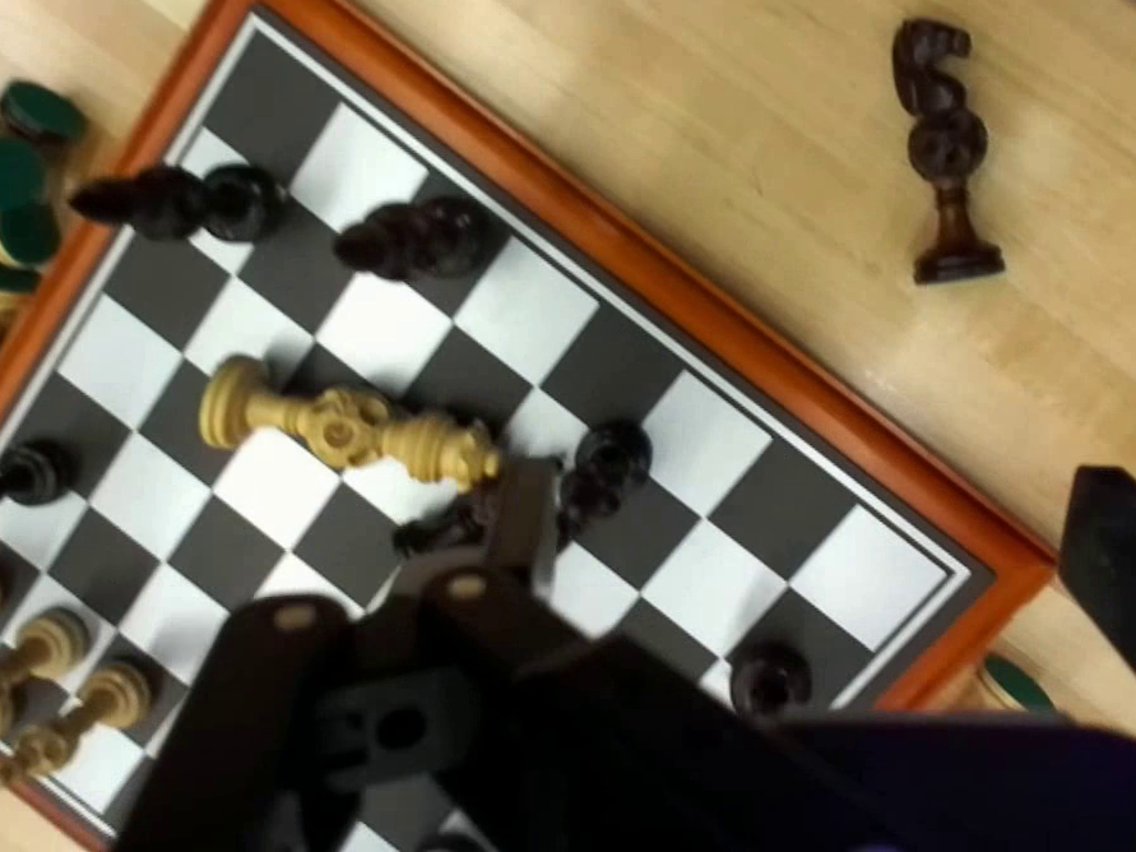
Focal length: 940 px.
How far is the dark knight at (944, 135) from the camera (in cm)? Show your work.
Actual size ~ 8.7 cm
Edge pixels: (932, 18), (959, 279)
Apparent size = sqrt((959 - 932)**2 + (279 - 18)**2) = 262 px
Distance = focal length * actual size / apparent size = 940 * 8.7 / 262 = 31.2 cm
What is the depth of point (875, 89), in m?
0.33
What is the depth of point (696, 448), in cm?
34.5
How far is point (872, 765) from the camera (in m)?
0.09
